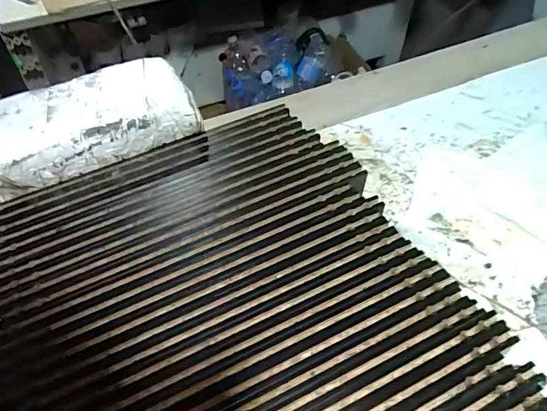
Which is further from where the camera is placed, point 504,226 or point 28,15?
point 28,15

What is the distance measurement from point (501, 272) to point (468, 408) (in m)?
0.17

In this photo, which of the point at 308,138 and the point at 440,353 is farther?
the point at 308,138

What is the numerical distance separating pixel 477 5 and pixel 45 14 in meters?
1.27

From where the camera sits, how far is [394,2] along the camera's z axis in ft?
5.52

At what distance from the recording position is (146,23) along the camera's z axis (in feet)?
3.66

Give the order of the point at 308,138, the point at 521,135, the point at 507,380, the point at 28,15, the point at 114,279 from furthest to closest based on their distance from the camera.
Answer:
the point at 28,15
the point at 521,135
the point at 308,138
the point at 114,279
the point at 507,380

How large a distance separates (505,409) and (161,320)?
10.88 inches

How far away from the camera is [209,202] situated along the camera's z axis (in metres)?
0.46

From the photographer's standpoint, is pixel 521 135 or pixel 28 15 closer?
pixel 521 135

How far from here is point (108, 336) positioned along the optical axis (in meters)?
0.35

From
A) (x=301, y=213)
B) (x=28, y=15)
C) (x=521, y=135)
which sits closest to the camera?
(x=301, y=213)

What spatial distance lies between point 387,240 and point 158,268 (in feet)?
0.73

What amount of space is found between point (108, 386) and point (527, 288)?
1.326ft

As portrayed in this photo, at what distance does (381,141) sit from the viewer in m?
0.59

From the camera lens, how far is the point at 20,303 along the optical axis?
1.210 ft

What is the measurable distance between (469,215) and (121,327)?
0.39 meters

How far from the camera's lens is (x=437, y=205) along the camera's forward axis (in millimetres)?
514

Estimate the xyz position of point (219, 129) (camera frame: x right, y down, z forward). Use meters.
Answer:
(-0.068, -0.093, 0.536)

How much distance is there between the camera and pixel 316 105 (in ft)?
2.18

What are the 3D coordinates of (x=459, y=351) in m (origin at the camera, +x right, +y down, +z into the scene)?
(0.148, 0.118, 0.350)

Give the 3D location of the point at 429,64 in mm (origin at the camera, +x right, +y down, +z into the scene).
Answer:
(240, -217, 719)

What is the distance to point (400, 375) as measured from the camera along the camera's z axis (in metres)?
0.34
